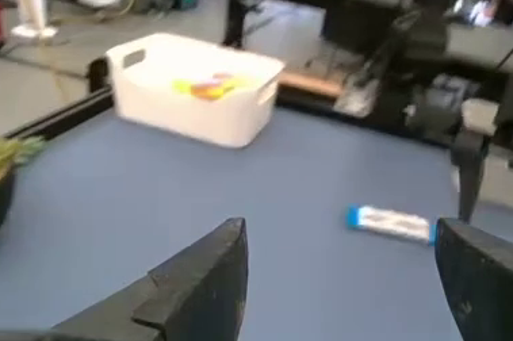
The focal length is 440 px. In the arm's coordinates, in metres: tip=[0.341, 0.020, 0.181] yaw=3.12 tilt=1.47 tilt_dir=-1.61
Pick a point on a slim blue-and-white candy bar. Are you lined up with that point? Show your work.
Slim blue-and-white candy bar: pixel (394, 223)
Spot straight below the gripper: below the image
Error right in the image: about 0.109 m
Error up in the image: about 0.281 m
Image right, in the arm's axes = (cos(yaw), sin(yaw)) = (cos(3.12), sin(3.12)) = (-1.000, 0.022)
Image up, in the arm's axes = (-sin(yaw), cos(yaw)) = (-0.022, -1.000)
Move = error right * image right + error up * image up = 0.109 * (-1.000, 0.022) + 0.281 * (-0.022, -1.000) = (-0.115, -0.279) m
Goal = tip + move = (0.341, 0.020) + (-0.115, -0.279) = (0.226, -0.259) m
Distance to move = sqrt((-0.115)^2 + (-0.279)^2) = 0.302 m
Lined up (within 0.02 m)? 0.302 >= 0.02, so no
